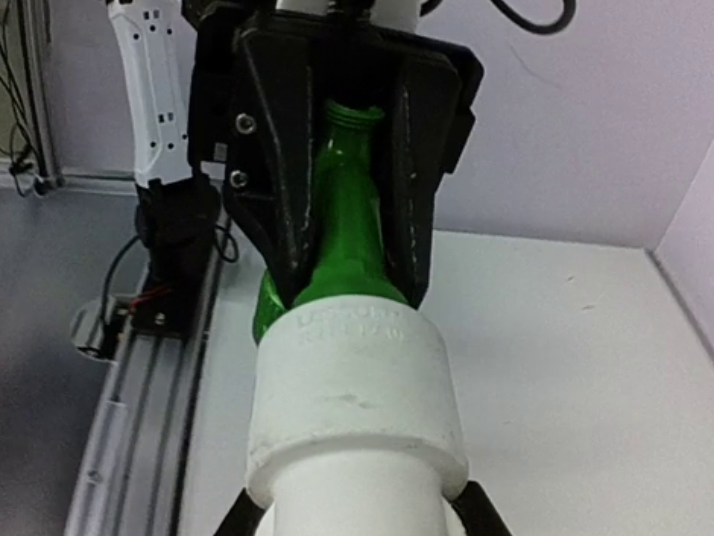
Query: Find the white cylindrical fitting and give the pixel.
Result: (356, 392)
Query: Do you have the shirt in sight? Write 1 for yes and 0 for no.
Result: 0
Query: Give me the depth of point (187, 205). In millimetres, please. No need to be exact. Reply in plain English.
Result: It's roughly 519 millimeters from the lens.
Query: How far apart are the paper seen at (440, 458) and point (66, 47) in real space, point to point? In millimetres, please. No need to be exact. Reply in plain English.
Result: This photo doesn't show any paper.
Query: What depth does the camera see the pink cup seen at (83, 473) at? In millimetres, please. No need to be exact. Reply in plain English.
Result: This photo doesn't show any pink cup.
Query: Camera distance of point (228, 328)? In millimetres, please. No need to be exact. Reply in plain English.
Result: About 592 millimeters.
